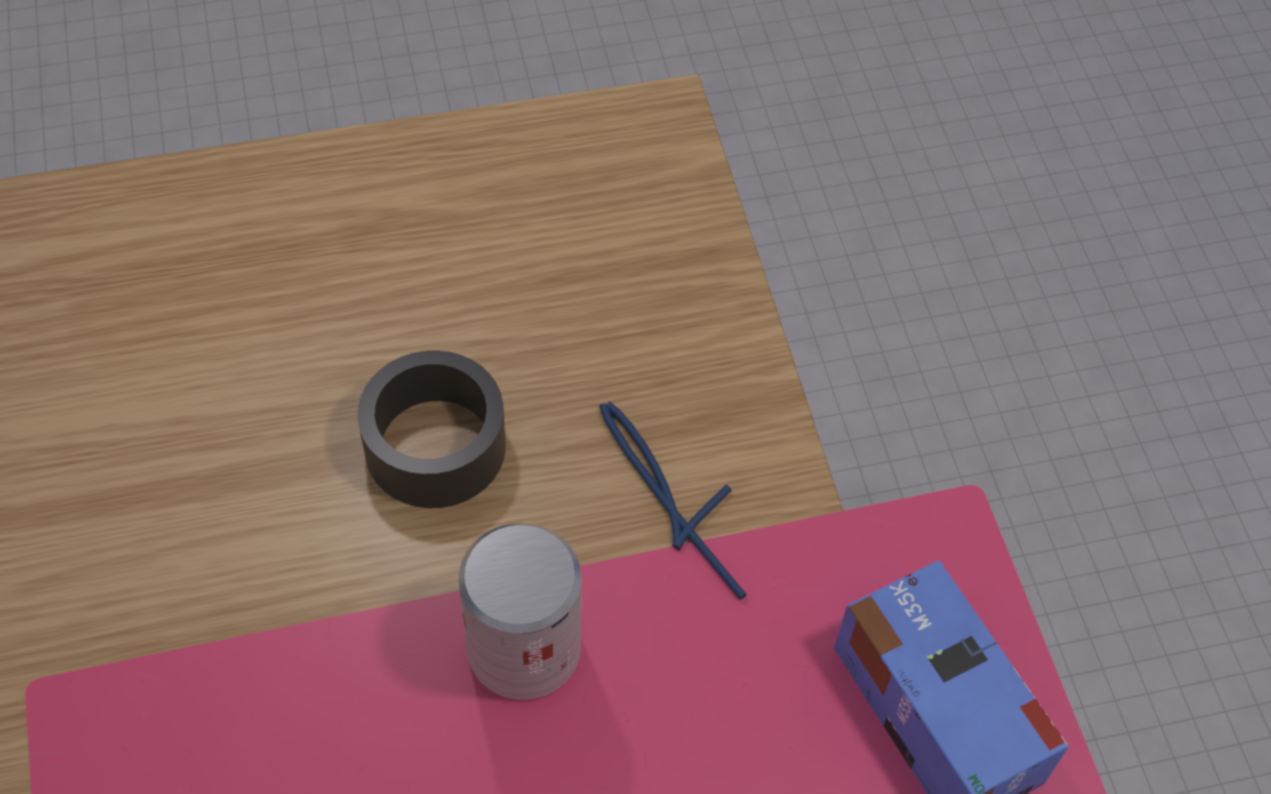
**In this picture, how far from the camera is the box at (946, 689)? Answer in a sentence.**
The box at (946, 689) lies at roughly 41.2 inches from the camera.

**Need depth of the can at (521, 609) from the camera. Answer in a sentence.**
The can at (521, 609) has a depth from the camera of 40.1 inches.

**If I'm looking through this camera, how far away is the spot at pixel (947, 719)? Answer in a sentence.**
Measured from the camera, the spot at pixel (947, 719) is 40.8 inches away.

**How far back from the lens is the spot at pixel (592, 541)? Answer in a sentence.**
The spot at pixel (592, 541) appears at a camera distance of 46.1 inches.

